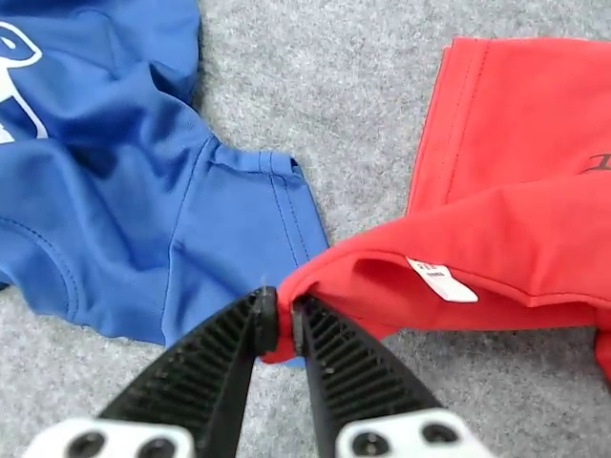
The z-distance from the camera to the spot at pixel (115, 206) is 213 mm.
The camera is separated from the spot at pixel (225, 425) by 90 mm.
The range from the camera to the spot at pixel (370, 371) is 93 mm.
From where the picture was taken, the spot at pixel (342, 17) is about 233 mm away.
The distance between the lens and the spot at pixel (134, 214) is 214 mm.
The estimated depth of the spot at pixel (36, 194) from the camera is 190 mm.
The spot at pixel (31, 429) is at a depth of 211 mm.
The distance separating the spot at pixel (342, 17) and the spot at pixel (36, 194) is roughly 174 mm.
